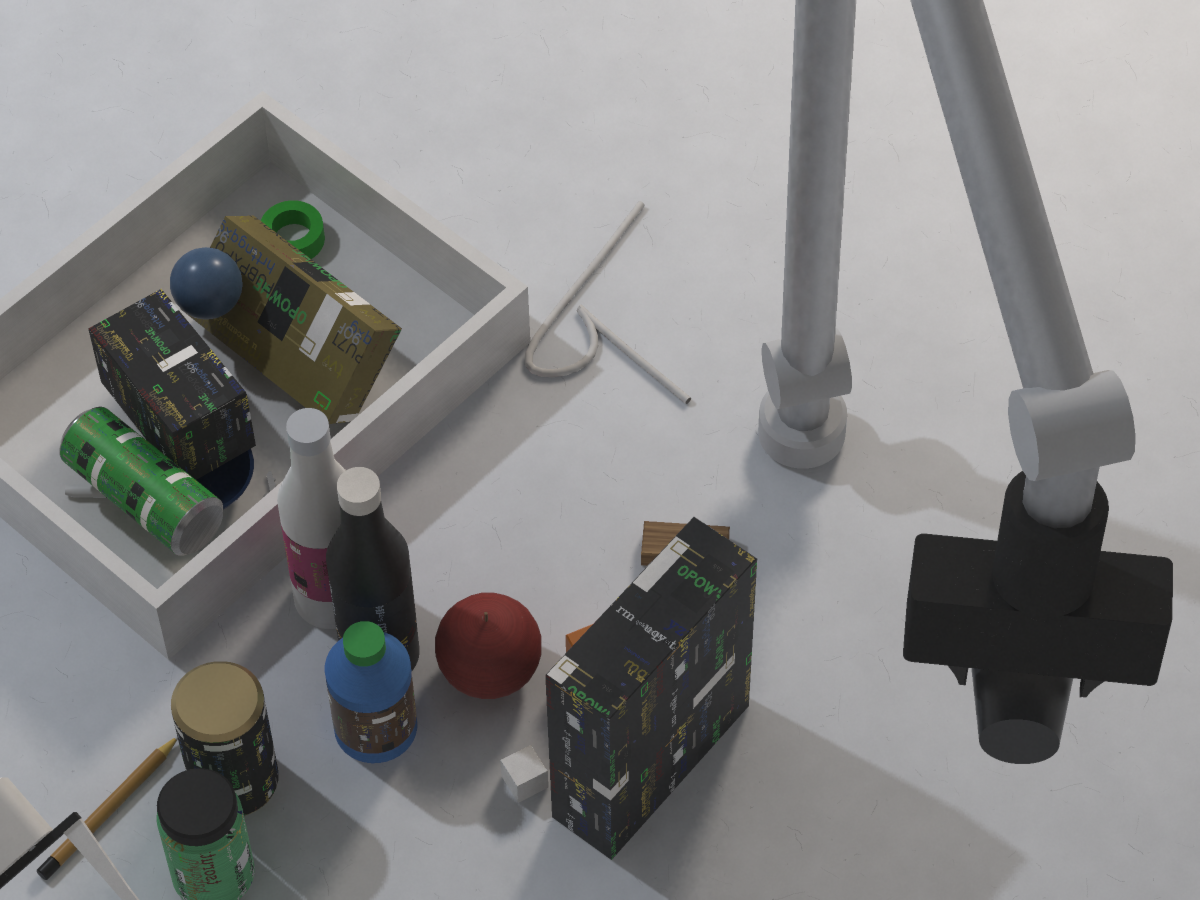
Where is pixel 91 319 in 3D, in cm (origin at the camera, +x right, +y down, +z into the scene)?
(-41.3, -10.6, 262.8)

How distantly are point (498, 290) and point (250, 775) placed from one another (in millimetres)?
463

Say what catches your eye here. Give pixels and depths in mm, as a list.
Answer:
- bottle (371, 694): 2325 mm
- can (141, 481): 2448 mm

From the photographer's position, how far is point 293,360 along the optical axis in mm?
2549

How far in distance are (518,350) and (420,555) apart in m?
0.206

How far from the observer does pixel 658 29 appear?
2800 millimetres

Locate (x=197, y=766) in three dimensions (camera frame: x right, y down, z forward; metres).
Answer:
(-0.288, 0.226, 2.318)

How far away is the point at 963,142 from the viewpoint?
1.849 meters

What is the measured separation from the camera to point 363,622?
2.320 metres

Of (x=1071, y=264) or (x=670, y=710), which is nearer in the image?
(x=670, y=710)

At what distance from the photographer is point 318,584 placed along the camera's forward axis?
7.916 feet

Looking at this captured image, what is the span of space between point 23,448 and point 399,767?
1.374 ft

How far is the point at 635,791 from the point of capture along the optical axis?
2312mm

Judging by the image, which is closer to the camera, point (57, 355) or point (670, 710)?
point (670, 710)

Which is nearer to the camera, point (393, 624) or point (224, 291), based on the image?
point (393, 624)

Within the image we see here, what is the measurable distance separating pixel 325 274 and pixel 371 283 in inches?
3.43

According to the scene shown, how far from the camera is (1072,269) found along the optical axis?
265.0 cm

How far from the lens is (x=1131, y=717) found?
7.928 feet
